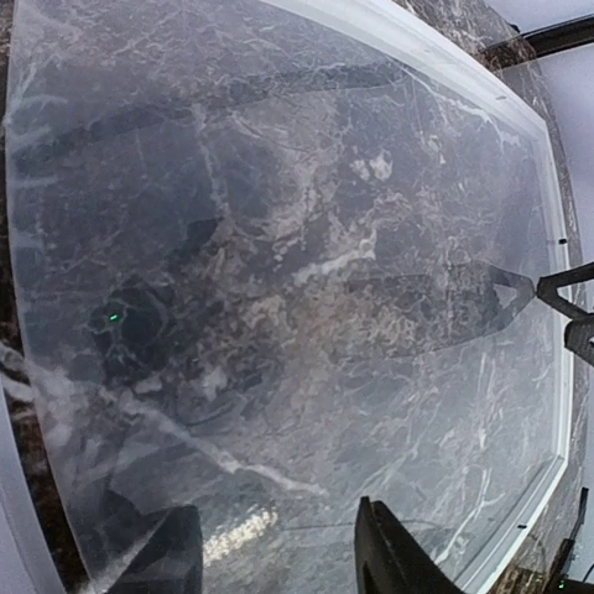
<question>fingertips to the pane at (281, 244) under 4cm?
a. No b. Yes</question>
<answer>a</answer>
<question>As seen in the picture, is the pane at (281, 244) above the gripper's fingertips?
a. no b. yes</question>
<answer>b</answer>
